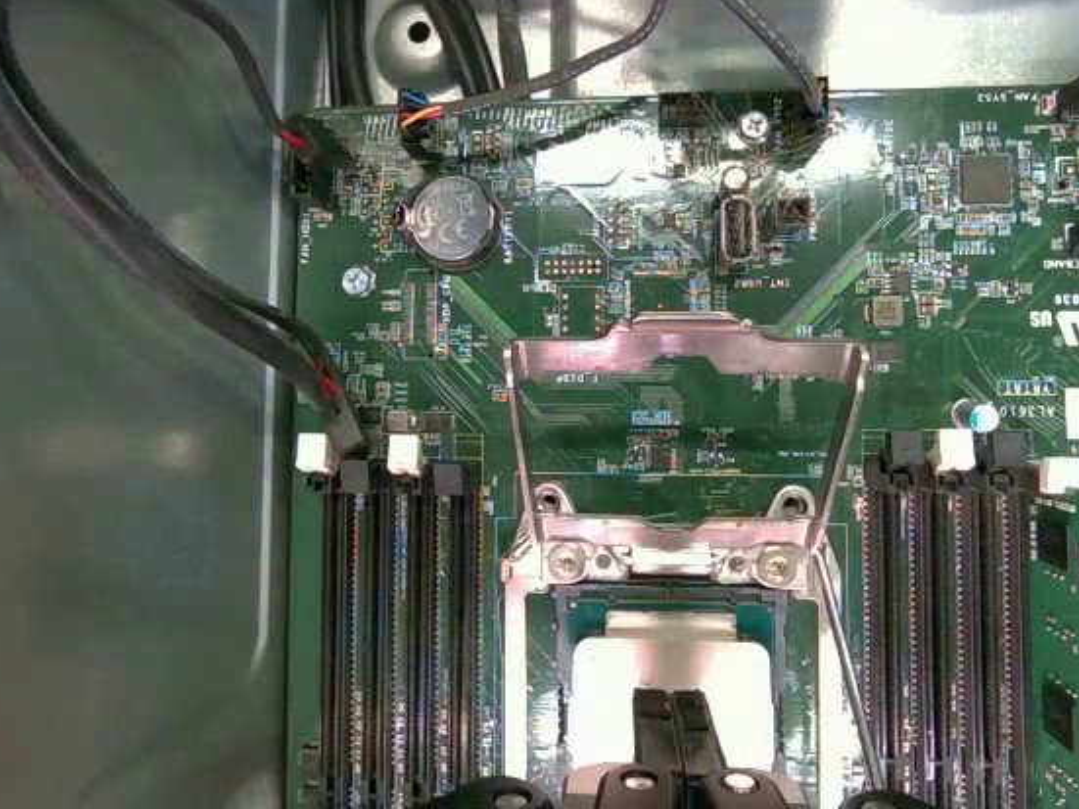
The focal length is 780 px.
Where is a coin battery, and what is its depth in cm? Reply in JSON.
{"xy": [451, 222], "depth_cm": 18.1}
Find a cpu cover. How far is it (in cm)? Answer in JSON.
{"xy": [682, 337], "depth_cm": 13.0}
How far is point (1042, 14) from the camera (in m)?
0.19
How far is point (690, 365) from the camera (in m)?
0.18
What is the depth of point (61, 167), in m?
0.10
